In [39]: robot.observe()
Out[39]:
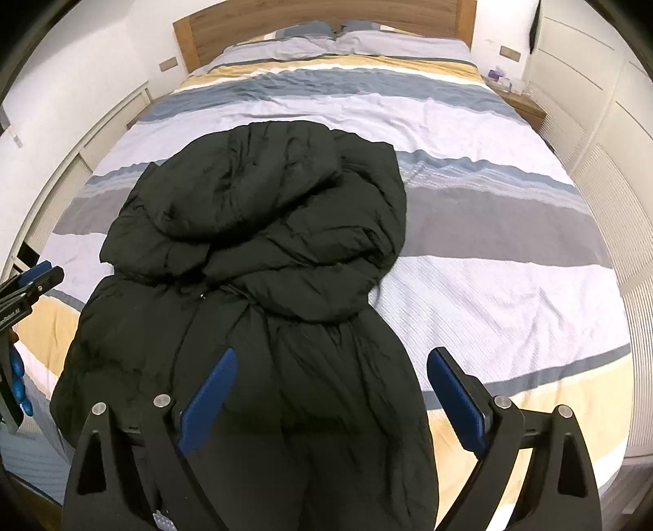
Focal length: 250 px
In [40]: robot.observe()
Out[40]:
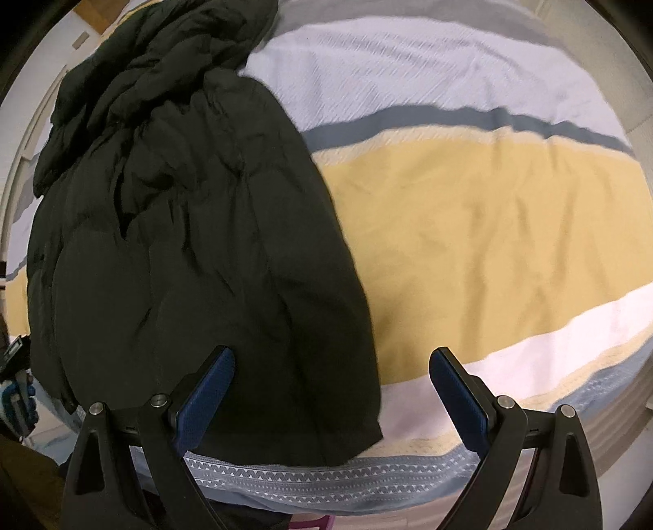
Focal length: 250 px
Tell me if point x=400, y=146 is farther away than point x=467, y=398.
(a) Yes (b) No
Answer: a
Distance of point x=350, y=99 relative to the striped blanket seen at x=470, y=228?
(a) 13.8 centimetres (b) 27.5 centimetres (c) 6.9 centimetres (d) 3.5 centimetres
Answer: a
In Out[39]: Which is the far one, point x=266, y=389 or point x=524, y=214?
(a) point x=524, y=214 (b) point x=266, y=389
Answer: a
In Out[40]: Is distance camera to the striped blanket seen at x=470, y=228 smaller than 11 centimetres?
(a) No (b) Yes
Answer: a
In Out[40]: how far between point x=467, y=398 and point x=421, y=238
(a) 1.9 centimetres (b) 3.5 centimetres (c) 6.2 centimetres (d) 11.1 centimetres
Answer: d
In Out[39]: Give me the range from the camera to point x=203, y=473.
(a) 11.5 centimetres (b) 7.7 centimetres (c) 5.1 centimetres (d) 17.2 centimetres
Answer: d
